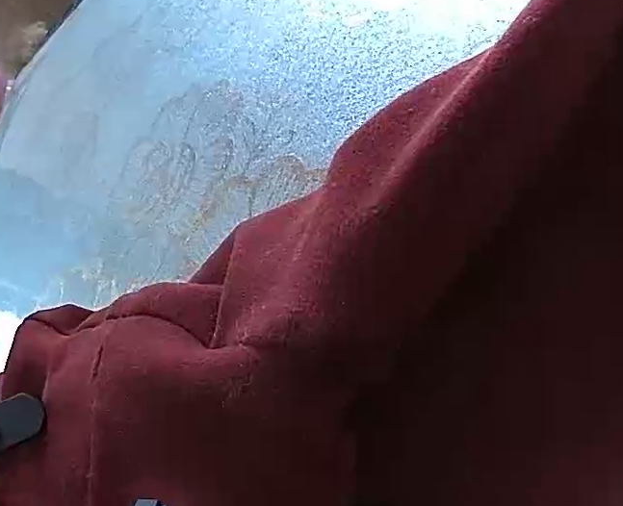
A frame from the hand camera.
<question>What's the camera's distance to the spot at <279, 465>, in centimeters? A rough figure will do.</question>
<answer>The depth is 12 cm.</answer>
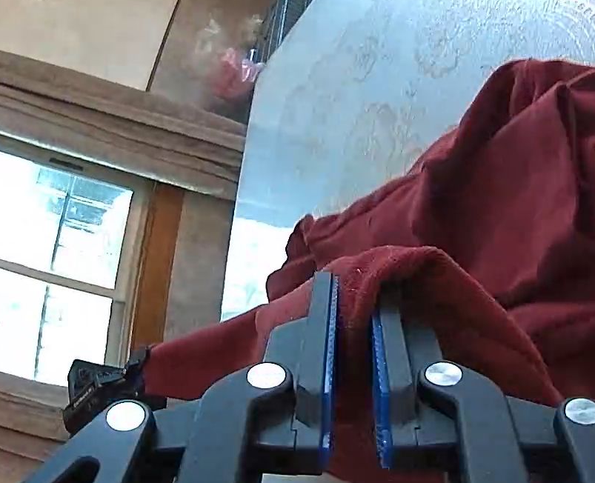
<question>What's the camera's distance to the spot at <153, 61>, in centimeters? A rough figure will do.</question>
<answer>The depth is 234 cm.</answer>
